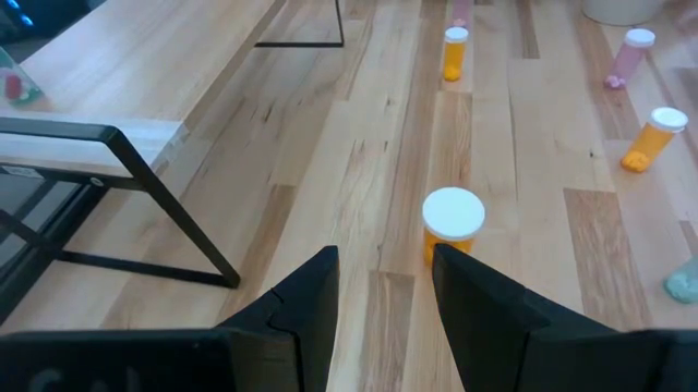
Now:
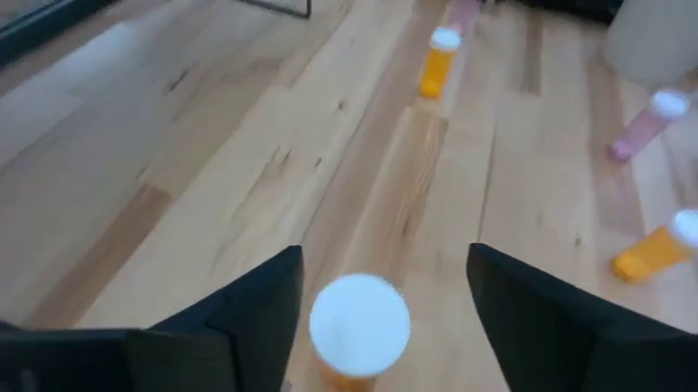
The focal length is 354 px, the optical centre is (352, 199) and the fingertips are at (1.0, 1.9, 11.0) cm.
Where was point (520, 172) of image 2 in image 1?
[537, 117]
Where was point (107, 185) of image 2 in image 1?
[250, 190]
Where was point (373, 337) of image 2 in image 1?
[464, 216]
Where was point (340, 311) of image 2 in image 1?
[440, 208]
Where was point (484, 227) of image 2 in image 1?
[518, 161]
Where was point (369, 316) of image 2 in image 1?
[458, 207]
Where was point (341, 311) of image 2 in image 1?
[441, 208]
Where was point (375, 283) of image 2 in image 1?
[458, 191]
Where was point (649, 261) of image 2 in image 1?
[646, 153]
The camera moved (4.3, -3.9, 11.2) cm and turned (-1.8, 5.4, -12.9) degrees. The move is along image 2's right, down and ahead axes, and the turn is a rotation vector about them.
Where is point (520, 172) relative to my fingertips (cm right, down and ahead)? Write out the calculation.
Same point in image 1: (537, 117)
Lens distortion: small
With the camera's turn undone = (537, 117) rotated by (1.8, -5.4, 12.9) degrees = (512, 147)
Parallax in y = 147 − 172 = -25 px
Pixels from centre = 147 − 199 = -52 px
Depth = (focal length × move down − pixels from centre × move ahead) / parallax = (354 × (-3.9) − (-52) × 11.2) / (-25) = (-1380.6 − (-582.4)) / (-25) = -798.2 / (-25) = 31.9 cm
Right of the camera ≈ 15.3 cm
Down from the camera ≈ -2.4 cm
From the fingertips = (right, down, depth) − fingertips = (15.3, -2.4, 31.9) − (1.0, 1.9, 11.0) = (14.3, -4.3, 20.9) cm
Between the fingers? no
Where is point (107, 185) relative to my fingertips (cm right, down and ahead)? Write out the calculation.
Same point in image 1: (250, 190)
Lens distortion: small
With the camera's turn undone = (250, 190) rotated by (1.8, -5.4, 12.9) degrees = (219, 151)
Parallax in x = 219 − 107 = 112 px
Pixels from centre = 219 − 352 = -133 px
Depth = (focal length × move right − pixels from centre × move ahead) / parallax = (354 × 4.3 − (-133) × 11.2) / 112 = (1522.2 − (-1489.6)) / 112 = 3011.8 / 112 = 26.9 cm
Right of the camera ≈ -18.9 cm
Down from the camera ≈ -1.0 cm
From the fingertips = (right, down, depth) − fingertips = (-18.9, -1.0, 26.9) − (1.0, 1.9, 11.0) = (-19.9, -2.9, 15.9) cm
Between the fingers? no
